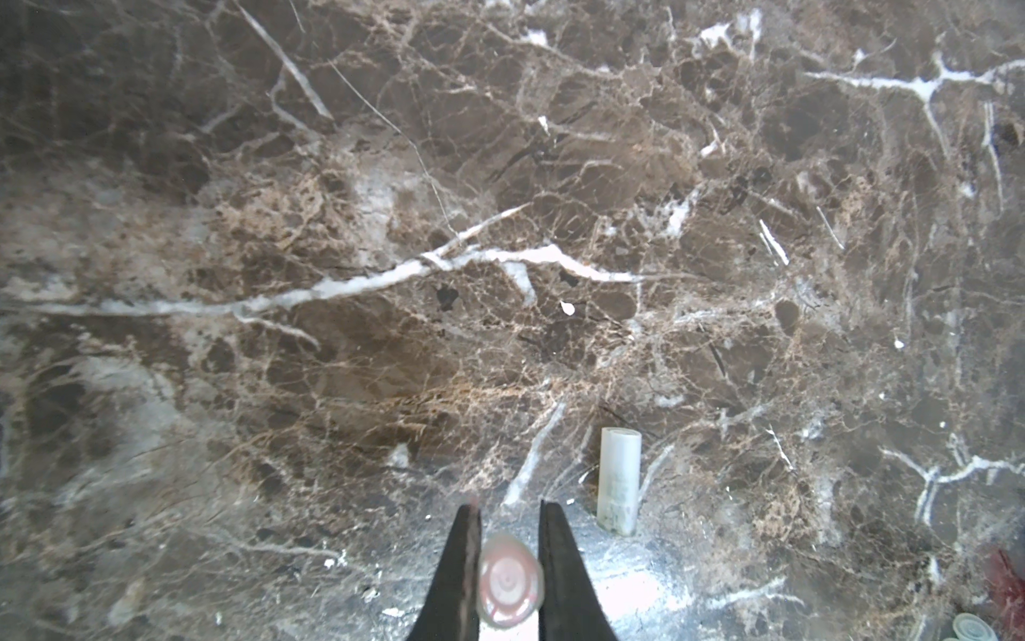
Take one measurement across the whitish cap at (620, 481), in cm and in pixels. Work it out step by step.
True span ≈ 1.6 cm
Edge pixels: (598, 480), (639, 482)
Apparent span = √((639 − 598)² + (482 − 480)²) = 41 px
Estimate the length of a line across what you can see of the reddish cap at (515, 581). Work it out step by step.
True span ≈ 1.2 cm
Edge pixels: (479, 581), (543, 581)
Apparent span = 543 − 479 = 64 px
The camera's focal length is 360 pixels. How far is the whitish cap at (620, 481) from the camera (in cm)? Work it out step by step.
Depth = focal length × true span / apparent span = 360 × 1.6 / 41 = 14.0 cm
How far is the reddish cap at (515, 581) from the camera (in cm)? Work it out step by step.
Depth = focal length × true span / apparent span = 360 × 1.2 / 64 = 6.8 cm
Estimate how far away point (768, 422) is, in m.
0.175
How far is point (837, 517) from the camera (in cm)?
18.5
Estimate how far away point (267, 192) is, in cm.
12.0
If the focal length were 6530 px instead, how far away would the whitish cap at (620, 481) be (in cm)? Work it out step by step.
Depth = focal length × true span / apparent span = 6530 × 1.6 / 41 = 254.8 cm
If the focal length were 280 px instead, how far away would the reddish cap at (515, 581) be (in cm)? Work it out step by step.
Depth = focal length × true span / apparent span = 280 × 1.2 / 64 = 5.2 cm
